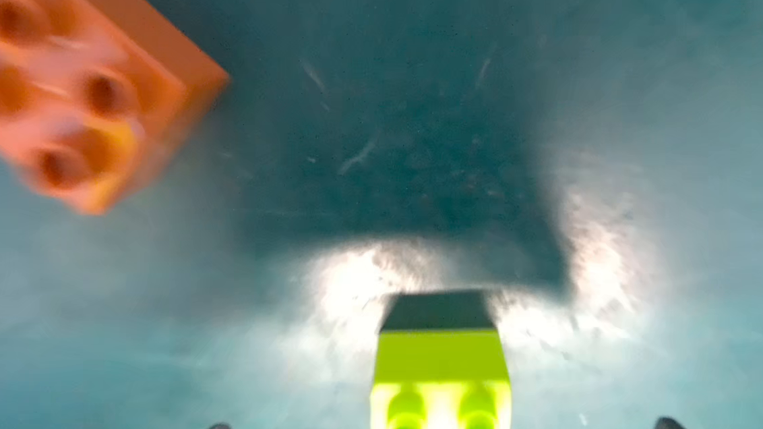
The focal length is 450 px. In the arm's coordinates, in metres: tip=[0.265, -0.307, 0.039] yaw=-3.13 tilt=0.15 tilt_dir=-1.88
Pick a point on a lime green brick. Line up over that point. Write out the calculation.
Lime green brick: at (436, 365)
Where the gripper would land: (443, 382)
Gap right in the picture ≈ -0.001 m
Gap up in the picture ≈ 0.001 m
Picture right, in the arm's axes = (cos(yaw), sin(yaw)) = (cos(-3.13), sin(-3.13)) = (-1.000, -0.012)
Picture up, in the arm's axes = (-sin(yaw), cos(yaw)) = (0.012, -1.000)
Move = gap right × picture right + gap up × picture up = -0.001 × (-1.000, -0.012) + 0.001 × (0.012, -1.000) = (0.001, -0.001) m
Target = tip + move = (0.265, -0.307) + (0.001, -0.001) = (0.266, -0.308) m
Length of the move = √(0.001² + (-0.001)²) = 0.001 m
Already lined up (within 0.02 m)? 0.001 < 0.02, so yes
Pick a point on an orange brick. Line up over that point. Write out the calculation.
Orange brick: at (67, 77)
Where the gripper would land: (443, 382)
Gap right in the picture ≈ -0.068 m
Gap up in the picture ≈ 0.065 m
Picture right, in the arm's axes = (cos(yaw), sin(yaw)) = (cos(-3.13), sin(-3.13)) = (-1.000, -0.012)
Picture up, in the arm's axes = (-sin(yaw), cos(yaw)) = (0.012, -1.000)
Move = gap right × picture right + gap up × picture up = -0.068 × (-1.000, -0.012) + 0.065 × (0.012, -1.000) = (0.069, -0.064) m
Target = tip + move = (0.265, -0.307) + (0.069, -0.064) = (0.334, -0.371) m
Length of the move = √(0.069² + (-0.064)²) = 0.094 m
Already lined up (within 0.02 m)? 0.094 ≥ 0.02, so no
